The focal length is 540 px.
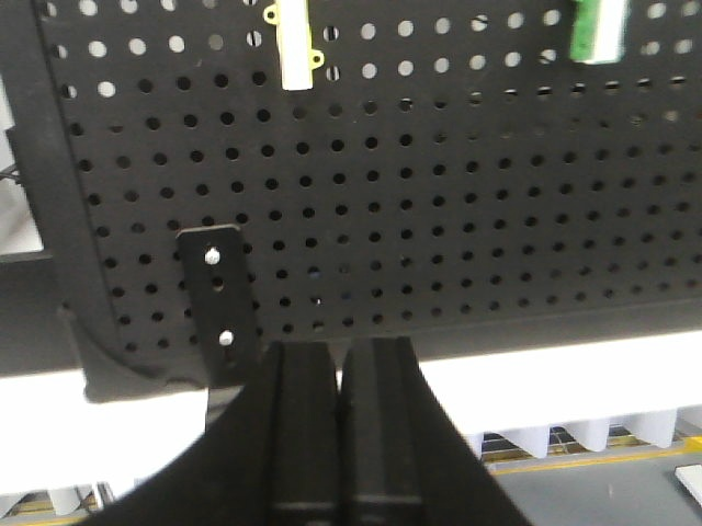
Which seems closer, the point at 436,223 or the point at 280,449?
the point at 280,449

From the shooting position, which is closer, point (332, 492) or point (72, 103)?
point (332, 492)

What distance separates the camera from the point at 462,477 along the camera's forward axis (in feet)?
0.234

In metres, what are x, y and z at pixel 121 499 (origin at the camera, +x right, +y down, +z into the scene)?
(-0.025, 0.030, 0.063)

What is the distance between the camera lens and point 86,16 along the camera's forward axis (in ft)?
0.705

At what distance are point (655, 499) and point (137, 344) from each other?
1.320m

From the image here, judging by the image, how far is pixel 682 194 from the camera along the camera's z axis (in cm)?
27.6

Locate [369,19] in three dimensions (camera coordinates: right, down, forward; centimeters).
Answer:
(1.3, -9.2, 22.7)

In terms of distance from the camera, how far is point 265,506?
64mm

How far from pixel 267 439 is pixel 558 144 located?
8.96 inches

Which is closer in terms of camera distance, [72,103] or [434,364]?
[72,103]

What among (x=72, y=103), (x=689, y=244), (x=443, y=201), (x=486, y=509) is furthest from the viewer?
(x=689, y=244)

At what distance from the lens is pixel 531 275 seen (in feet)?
0.942

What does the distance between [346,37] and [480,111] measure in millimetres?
70

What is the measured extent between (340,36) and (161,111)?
0.270 ft

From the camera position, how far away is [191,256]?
259 mm

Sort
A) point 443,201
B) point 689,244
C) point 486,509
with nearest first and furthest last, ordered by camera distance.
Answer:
point 486,509
point 443,201
point 689,244

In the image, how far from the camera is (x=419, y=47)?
0.235 meters

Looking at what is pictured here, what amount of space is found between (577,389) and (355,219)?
6.09 inches

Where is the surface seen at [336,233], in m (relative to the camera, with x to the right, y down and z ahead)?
(-0.001, -0.003, 0.265)

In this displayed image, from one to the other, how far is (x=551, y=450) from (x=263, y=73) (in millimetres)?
1342

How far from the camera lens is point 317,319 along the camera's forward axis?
28.3 centimetres

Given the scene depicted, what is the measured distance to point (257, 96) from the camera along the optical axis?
0.234m
